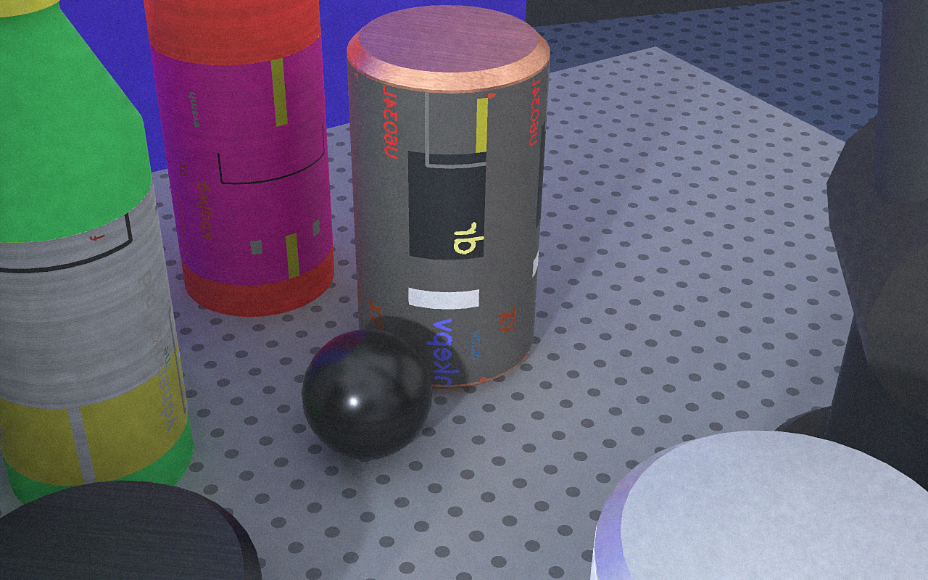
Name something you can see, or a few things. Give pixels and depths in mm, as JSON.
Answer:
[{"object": "ball", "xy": [367, 394], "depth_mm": 357}]

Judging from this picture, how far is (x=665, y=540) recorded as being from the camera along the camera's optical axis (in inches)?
7.46

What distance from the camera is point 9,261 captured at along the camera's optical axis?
305 mm

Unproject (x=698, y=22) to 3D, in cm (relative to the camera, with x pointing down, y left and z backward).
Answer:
(-64.0, -56.0, -275.0)

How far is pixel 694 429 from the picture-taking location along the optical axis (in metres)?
0.399

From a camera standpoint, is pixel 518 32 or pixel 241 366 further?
pixel 241 366

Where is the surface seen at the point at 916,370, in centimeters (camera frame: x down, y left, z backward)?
(1.9, -10.5, -26.7)

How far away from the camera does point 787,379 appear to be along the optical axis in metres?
0.423

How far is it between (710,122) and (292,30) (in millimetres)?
279

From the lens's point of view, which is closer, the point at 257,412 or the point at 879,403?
the point at 879,403

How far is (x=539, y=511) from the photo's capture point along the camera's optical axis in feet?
1.198

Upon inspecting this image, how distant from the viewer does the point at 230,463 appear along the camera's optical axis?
0.381 m

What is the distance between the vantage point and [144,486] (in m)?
0.322

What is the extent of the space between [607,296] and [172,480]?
189 millimetres

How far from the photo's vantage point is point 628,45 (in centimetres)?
262.3

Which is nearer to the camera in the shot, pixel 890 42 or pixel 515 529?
pixel 890 42

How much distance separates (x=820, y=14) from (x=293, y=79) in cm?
263.7

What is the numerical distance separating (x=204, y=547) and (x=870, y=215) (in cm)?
18.9
